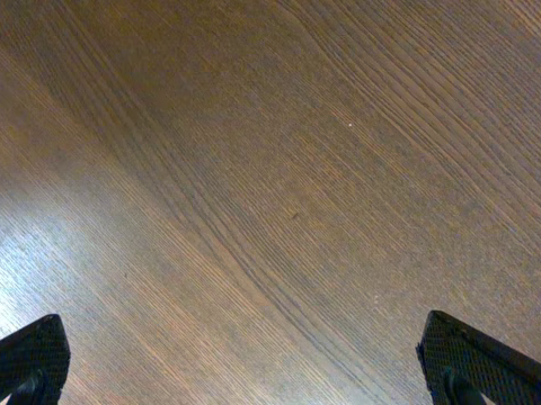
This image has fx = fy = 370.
measured depth of the point at (x=382, y=47) = 274mm
the point at (x=380, y=275) camera distance = 287mm
Distance (the point at (x=494, y=284), the point at (x=382, y=47)) = 194mm
depth to the point at (x=494, y=284) = 280mm
viewer distance to the point at (x=321, y=354) = 296mm
